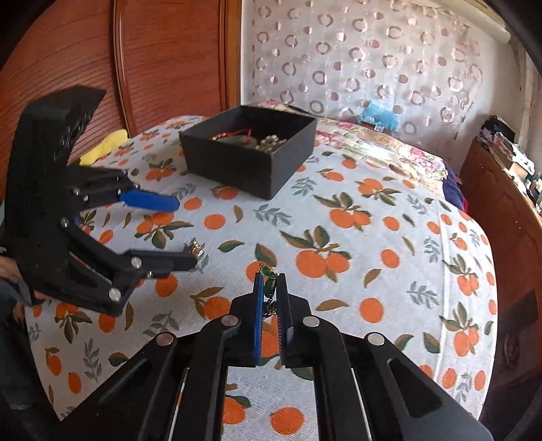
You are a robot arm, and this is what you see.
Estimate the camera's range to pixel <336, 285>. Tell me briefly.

Pixel <336, 285> lies at roughly 15.4 cm from the camera.

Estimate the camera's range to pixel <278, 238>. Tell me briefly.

Pixel <278, 238> lies at roughly 18.4 cm from the camera.

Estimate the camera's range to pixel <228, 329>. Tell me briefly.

Pixel <228, 329> lies at roughly 7.3 cm from the camera.

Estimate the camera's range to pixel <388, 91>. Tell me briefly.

Pixel <388, 91> lies at roughly 136.5 cm from the camera.

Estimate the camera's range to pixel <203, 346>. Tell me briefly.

Pixel <203, 346> lies at roughly 6.3 cm from the camera.

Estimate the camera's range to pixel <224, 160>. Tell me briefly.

Pixel <224, 160> lies at roughly 20.7 cm from the camera.

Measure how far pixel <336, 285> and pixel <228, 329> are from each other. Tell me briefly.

Going straight from pixel <336, 285> to pixel <228, 329> covers 10.6 cm.

